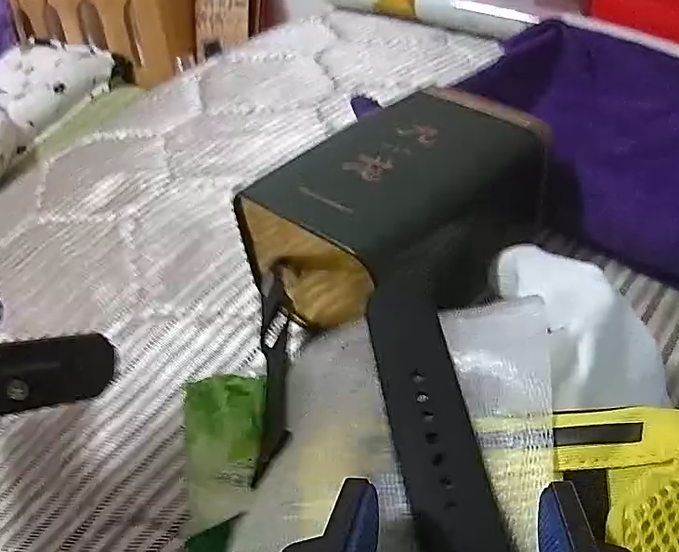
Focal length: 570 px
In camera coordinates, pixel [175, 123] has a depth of 0.430 m.
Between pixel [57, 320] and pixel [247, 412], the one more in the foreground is pixel [247, 412].
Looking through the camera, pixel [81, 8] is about 1.158 m away.
